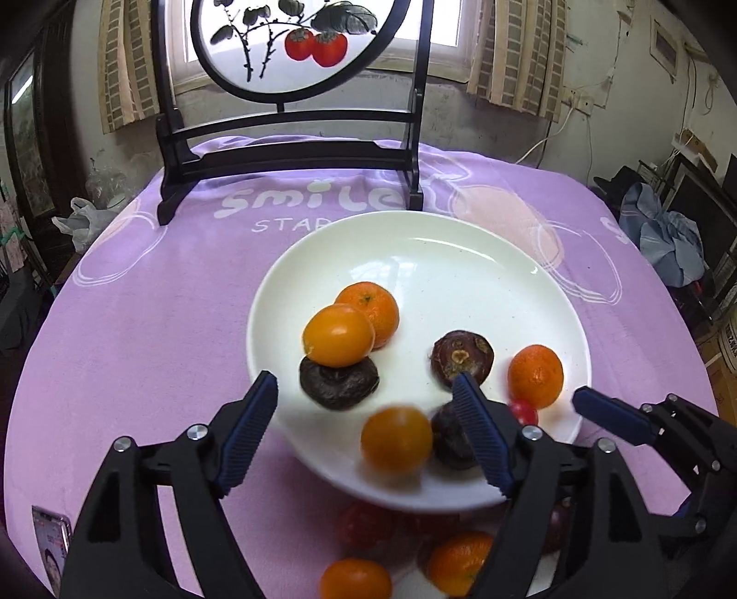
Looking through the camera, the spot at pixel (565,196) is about 38 cm away.
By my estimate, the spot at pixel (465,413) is 10 cm from the camera.
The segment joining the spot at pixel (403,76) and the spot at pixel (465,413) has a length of 98 cm.
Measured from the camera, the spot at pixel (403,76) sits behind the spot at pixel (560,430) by 56 cm.
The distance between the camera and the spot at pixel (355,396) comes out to 15 cm.
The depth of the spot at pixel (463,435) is 14 cm.
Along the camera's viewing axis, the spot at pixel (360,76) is 69 cm out.
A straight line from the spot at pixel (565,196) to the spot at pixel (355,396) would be 49 cm long.
